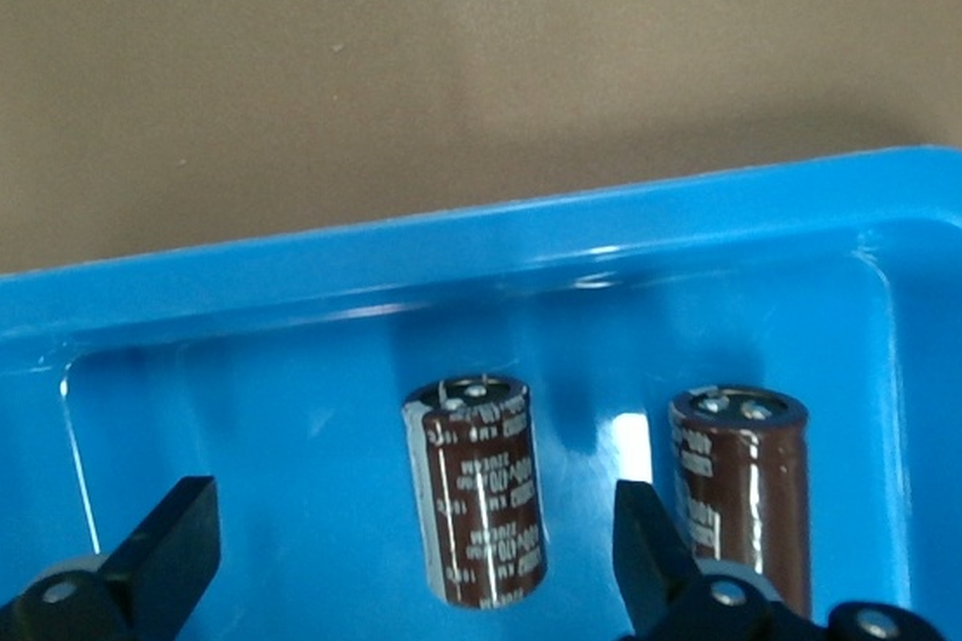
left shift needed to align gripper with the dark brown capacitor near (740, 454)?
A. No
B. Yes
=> A
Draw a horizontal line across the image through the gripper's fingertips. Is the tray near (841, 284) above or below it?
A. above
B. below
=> A
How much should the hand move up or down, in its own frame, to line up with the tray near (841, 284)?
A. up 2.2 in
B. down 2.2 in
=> A
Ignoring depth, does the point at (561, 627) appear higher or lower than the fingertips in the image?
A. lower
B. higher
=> A
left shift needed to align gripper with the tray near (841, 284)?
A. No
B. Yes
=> A
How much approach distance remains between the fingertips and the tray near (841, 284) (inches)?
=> 0.2 in.
